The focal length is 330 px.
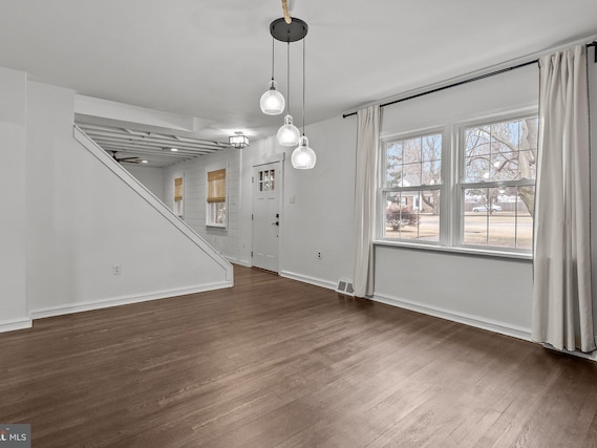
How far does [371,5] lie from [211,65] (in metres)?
1.70

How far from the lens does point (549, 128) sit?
293cm

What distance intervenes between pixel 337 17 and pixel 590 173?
247cm

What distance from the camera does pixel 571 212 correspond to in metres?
2.81

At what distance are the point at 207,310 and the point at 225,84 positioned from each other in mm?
2716

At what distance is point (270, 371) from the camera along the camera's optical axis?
8.14ft

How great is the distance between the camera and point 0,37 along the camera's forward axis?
2713 millimetres

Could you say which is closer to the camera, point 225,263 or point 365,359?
point 365,359

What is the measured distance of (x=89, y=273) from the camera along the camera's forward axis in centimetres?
403

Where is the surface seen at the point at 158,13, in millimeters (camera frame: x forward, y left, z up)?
(2414, 1041, 1572)

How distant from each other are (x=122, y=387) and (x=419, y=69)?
3.86 metres

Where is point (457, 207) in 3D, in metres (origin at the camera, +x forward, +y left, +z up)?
(3.76, -1.82, 0.19)

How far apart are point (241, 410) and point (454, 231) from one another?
2992 millimetres

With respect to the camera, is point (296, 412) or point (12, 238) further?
point (12, 238)

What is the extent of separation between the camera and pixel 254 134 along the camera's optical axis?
6.27 meters

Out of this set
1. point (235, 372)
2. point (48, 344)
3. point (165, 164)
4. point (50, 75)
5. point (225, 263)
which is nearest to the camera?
point (235, 372)

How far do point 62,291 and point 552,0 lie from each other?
536cm

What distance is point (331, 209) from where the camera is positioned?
202 inches

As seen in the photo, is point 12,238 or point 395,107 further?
point 395,107

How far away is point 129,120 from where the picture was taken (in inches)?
185

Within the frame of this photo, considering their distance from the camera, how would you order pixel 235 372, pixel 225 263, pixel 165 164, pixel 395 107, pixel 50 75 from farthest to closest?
1. pixel 165 164
2. pixel 225 263
3. pixel 395 107
4. pixel 50 75
5. pixel 235 372

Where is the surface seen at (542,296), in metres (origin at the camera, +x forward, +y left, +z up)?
(2.95, -2.19, -0.65)

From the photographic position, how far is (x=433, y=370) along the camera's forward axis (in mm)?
2543
